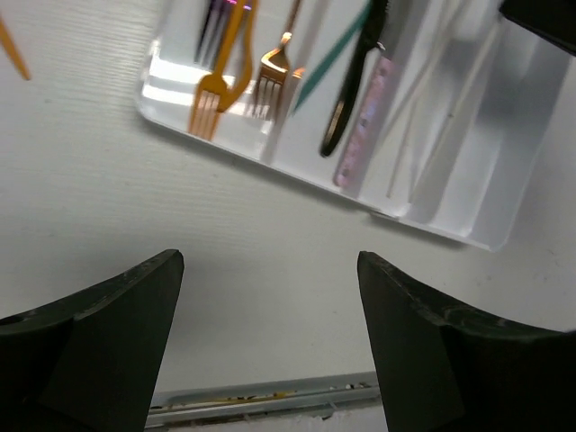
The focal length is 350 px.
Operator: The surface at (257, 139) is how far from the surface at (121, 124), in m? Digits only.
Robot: 0.10
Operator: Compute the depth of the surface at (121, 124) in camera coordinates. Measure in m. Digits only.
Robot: 0.25
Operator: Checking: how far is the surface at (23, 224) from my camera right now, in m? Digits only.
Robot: 0.24
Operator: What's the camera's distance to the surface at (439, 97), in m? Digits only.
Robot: 0.34
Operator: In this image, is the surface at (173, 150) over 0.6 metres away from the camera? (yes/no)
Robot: no
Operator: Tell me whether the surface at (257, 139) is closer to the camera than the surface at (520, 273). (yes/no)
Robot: yes
